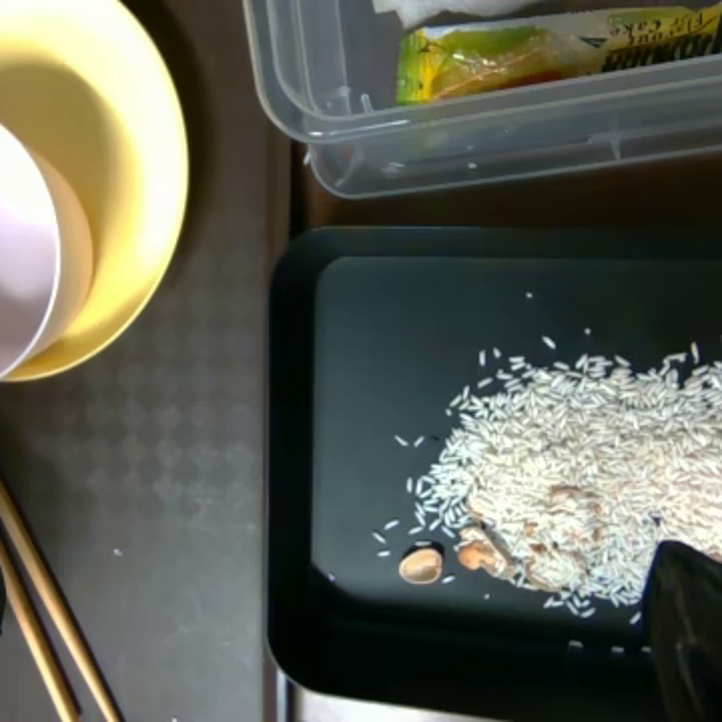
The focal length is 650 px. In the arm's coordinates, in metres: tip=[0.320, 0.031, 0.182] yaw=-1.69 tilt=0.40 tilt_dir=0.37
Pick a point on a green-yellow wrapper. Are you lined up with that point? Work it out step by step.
Green-yellow wrapper: at (470, 59)
Where the gripper would land: (404, 406)
Offset right in the picture ≈ 0.024 m
Offset up in the picture ≈ 0.135 m
Picture right, in the arm's axes = (cos(yaw), sin(yaw)) = (cos(-1.69), sin(-1.69)) = (-0.119, -0.993)
Picture up, in the arm's axes = (-sin(yaw), cos(yaw)) = (0.993, -0.119)
Move = offset right × picture right + offset up × picture up = 0.024 × (-0.119, -0.993) + 0.135 × (0.993, -0.119) = (0.131, -0.040) m
Goal = tip + move = (0.320, 0.031) + (0.131, -0.040) = (0.451, -0.009) m
Distance to move = √(0.131² + (-0.040)²) = 0.137 m
Lined up (within 0.02 m)? 0.137 ≥ 0.02, so no
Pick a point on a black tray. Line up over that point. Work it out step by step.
Black tray: at (398, 299)
Where the gripper would land: (404, 406)
Offset right in the picture ≈ -0.002 m
Offset up in the picture ≈ 0.046 m
Picture right, in the arm's axes = (cos(yaw), sin(yaw)) = (cos(-1.69), sin(-1.69)) = (-0.119, -0.993)
Picture up, in the arm's axes = (-sin(yaw), cos(yaw)) = (0.993, -0.119)
Move = offset right × picture right + offset up × picture up = -0.002 × (-0.119, -0.993) + 0.046 × (0.993, -0.119) = (0.046, -0.003) m
Goal = tip + move = (0.320, 0.031) + (0.046, -0.003) = (0.366, 0.028) m
Distance to move = √(0.046² + (-0.003)²) = 0.046 m
Already lined up (within 0.02 m)? 0.046 ≥ 0.02, so no
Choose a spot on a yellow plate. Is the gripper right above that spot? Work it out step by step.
Yellow plate: at (51, 63)
Where the gripper would land: (404, 406)
Offset right in the picture ≈ -0.161 m
Offset up in the picture ≈ 0.152 m
Picture right, in the arm's axes = (cos(yaw), sin(yaw)) = (cos(-1.69), sin(-1.69)) = (-0.119, -0.993)
Picture up, in the arm's axes = (-sin(yaw), cos(yaw)) = (0.993, -0.119)
Move = offset right × picture right + offset up × picture up = -0.161 × (-0.119, -0.993) + 0.152 × (0.993, -0.119) = (0.170, 0.142) m
Goal = tip + move = (0.320, 0.031) + (0.170, 0.142) = (0.490, 0.173) m
Distance to move = √(0.170² + 0.142²) = 0.222 m
Lined up (within 0.02 m)? 0.222 ≥ 0.02, so no
